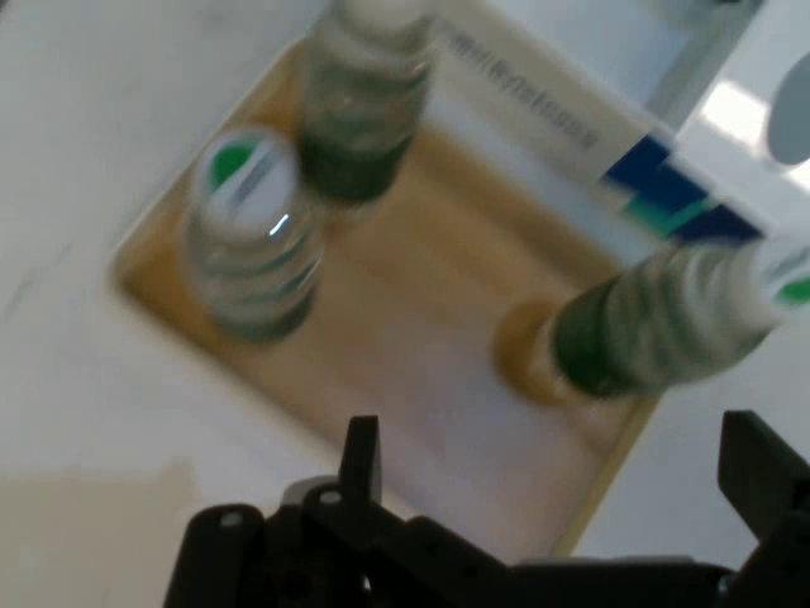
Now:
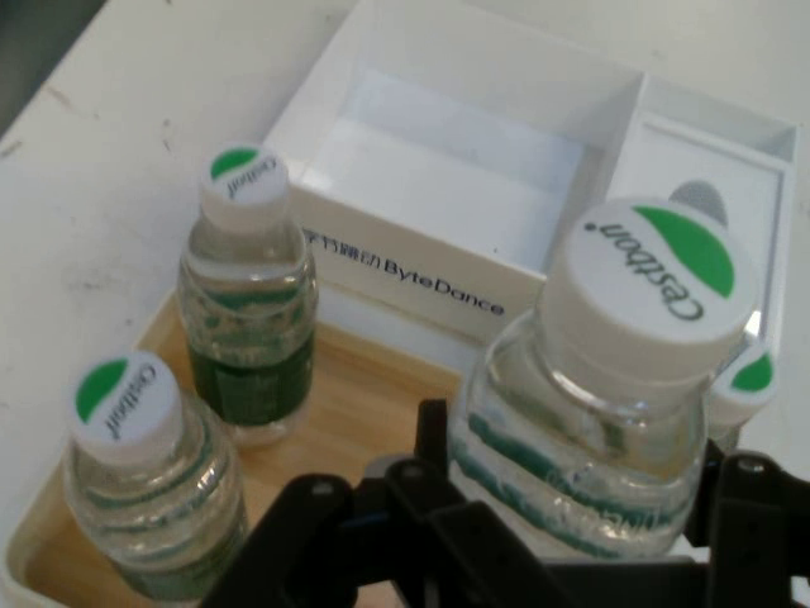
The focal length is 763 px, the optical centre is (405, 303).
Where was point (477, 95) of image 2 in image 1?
out of view
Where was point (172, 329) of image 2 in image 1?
[282, 90]
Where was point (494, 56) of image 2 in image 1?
out of view
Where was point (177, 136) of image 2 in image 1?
out of view
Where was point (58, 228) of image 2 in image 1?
out of view
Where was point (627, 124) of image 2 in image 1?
out of view
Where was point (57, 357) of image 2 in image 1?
[175, 92]
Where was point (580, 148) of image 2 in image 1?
out of view
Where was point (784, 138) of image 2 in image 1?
out of view
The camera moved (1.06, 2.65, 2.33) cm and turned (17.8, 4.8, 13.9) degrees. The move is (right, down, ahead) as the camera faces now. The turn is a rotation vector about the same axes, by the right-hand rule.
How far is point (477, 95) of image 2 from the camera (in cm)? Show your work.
Match in image 1: out of view, so can't triangulate
Estimated depth ≈ 56.2 cm
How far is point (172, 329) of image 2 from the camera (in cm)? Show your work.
Match in image 1: (282, 90)
Lens distortion: small
Without the rotation = (282, 90) rotated by (-17.8, -4.8, -13.9) degrees = (201, 371)
Parallax in y = 371 − 329 = 42 px
Pixels from centre = 371 − 303 = 68 px
Depth = (focal length × move down − pixels from centre × move ahead) / parallax = (763 × 2.65 − 68 × 2.33) / 42 = (2021.95 − 158.44) / 42 = 1863.51 / 42 = 44.4 cm
